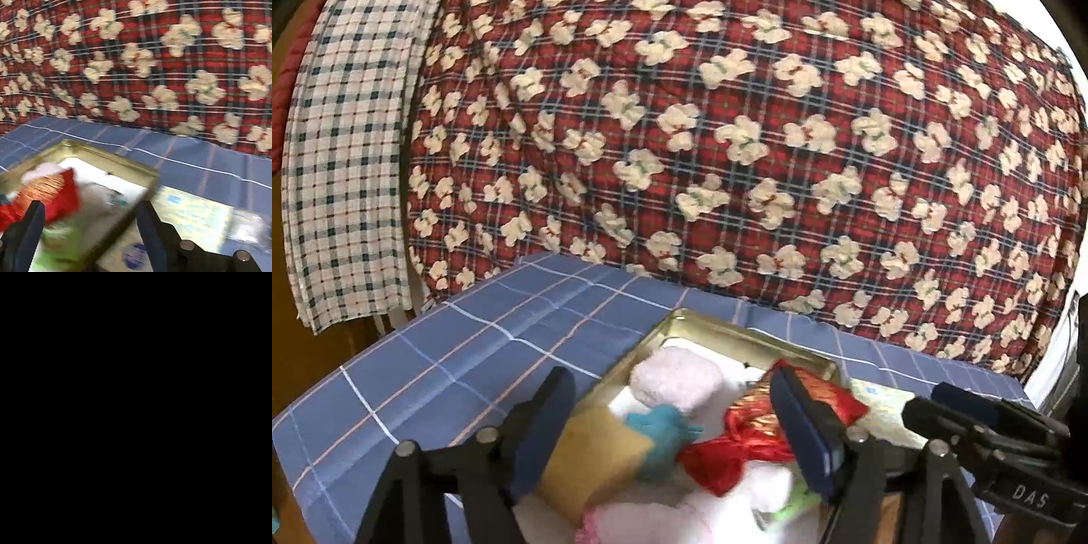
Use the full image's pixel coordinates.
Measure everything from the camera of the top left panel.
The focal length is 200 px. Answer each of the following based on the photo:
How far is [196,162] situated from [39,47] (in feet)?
1.589

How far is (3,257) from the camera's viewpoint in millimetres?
56

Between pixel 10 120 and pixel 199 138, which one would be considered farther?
pixel 10 120

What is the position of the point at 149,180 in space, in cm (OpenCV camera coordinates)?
(2.1, 6.3, 28.5)

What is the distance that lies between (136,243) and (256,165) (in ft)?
1.044

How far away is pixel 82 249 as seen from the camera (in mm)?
179

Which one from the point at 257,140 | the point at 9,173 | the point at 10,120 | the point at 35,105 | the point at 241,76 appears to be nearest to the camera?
the point at 9,173

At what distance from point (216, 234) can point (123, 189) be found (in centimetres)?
16.4

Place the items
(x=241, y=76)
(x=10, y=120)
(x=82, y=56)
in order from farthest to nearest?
1. (x=10, y=120)
2. (x=82, y=56)
3. (x=241, y=76)

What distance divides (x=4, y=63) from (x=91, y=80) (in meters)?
0.433

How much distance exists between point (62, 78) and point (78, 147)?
9.65 inches

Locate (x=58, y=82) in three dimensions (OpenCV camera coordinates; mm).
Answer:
(-205, -150, 514)

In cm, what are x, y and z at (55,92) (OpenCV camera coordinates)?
(-23.4, -13.2, 55.7)

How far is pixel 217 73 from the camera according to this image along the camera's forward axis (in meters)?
0.355

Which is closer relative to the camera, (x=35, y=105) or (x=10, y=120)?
(x=35, y=105)

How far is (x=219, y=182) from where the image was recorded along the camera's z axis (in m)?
0.323

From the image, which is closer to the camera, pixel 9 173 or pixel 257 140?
pixel 9 173

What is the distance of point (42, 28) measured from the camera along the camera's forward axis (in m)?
0.440

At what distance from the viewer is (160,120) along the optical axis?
0.460m

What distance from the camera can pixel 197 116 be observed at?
419mm

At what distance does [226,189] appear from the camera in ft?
1.011

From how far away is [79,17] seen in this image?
396 millimetres

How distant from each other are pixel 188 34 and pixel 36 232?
1.239ft
